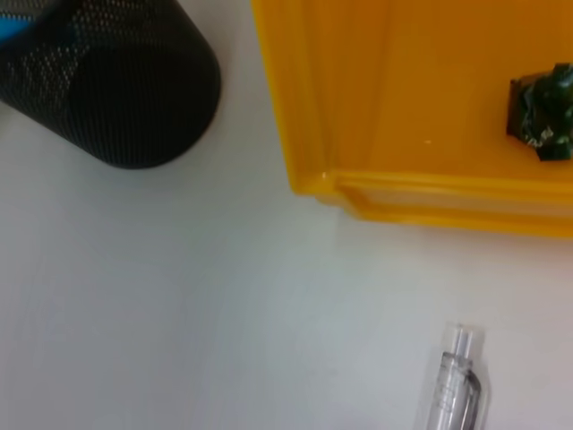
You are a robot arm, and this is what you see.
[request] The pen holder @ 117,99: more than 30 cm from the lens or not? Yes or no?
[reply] no
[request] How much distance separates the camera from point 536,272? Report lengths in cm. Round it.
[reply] Its depth is about 20 cm.
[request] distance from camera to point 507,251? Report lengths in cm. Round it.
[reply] About 21 cm.
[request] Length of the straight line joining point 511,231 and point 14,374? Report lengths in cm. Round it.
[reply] approx 22 cm
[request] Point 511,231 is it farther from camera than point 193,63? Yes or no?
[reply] no
